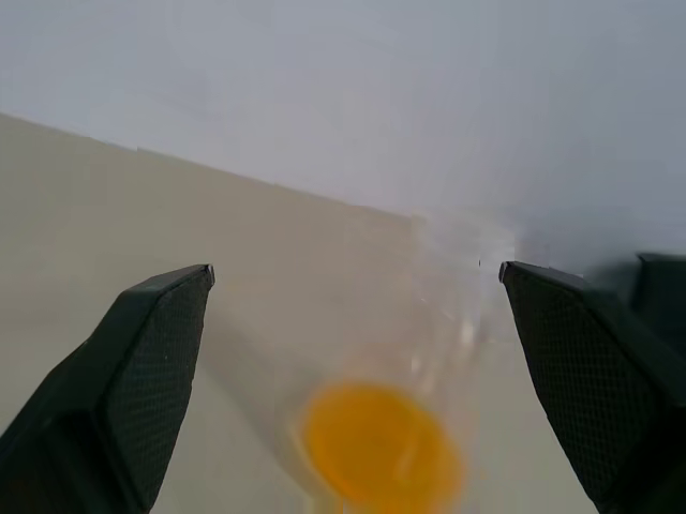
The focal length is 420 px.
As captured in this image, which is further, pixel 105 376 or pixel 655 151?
pixel 655 151

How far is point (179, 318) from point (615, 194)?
3.138 ft

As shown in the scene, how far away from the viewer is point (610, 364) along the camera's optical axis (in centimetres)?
6.3

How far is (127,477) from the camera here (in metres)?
0.061

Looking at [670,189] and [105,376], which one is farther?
[670,189]

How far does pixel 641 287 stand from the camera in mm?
845

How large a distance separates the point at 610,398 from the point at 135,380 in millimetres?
71

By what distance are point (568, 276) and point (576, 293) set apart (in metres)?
0.012

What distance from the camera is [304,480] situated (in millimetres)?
225

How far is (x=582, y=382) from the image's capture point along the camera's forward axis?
0.229 feet

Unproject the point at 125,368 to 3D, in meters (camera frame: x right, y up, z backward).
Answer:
(-0.030, -0.016, -0.059)

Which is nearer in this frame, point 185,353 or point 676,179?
point 185,353

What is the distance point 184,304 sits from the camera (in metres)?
0.083

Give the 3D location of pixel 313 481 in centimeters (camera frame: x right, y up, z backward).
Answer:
(-1.3, -12.1, -22.5)

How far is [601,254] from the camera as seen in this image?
88.7 centimetres

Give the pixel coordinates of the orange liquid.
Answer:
(381, 446)

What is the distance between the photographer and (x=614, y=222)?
0.853m

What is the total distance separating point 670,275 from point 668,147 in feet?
0.809
